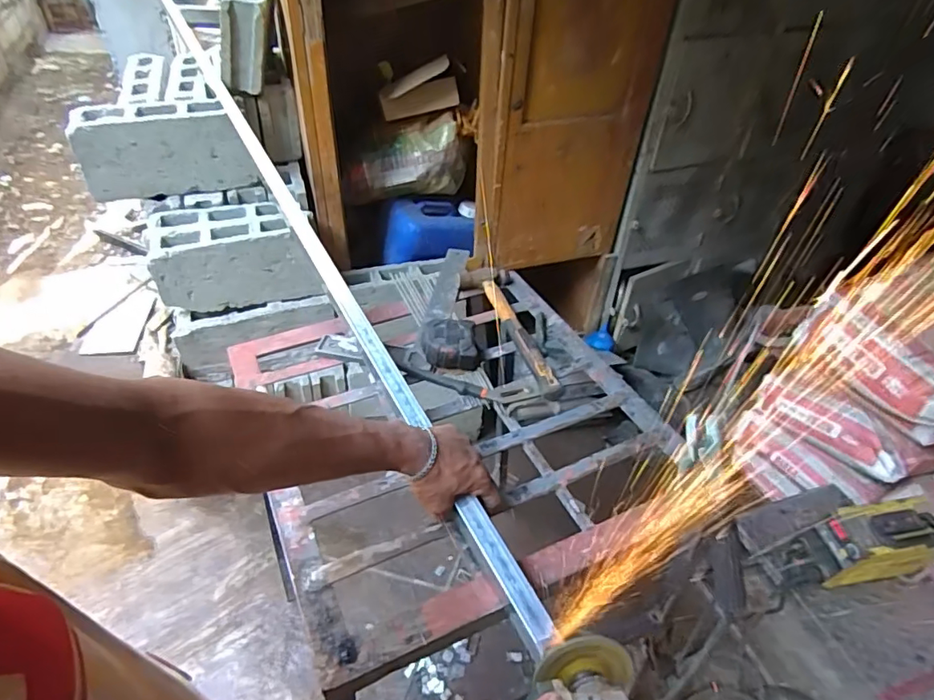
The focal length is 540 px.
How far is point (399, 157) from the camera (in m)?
1.498
